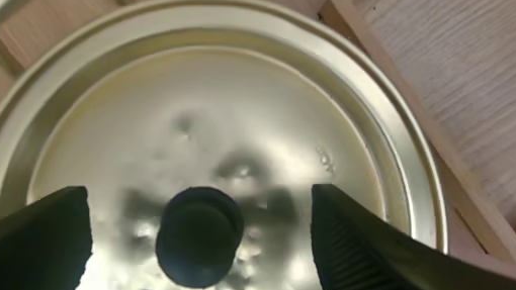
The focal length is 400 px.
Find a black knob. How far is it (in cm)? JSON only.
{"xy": [199, 236], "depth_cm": 11.2}
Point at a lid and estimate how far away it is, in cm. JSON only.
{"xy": [245, 103], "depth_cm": 14.7}
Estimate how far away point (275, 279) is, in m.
0.137
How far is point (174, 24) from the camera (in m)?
0.147
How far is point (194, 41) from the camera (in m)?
0.150
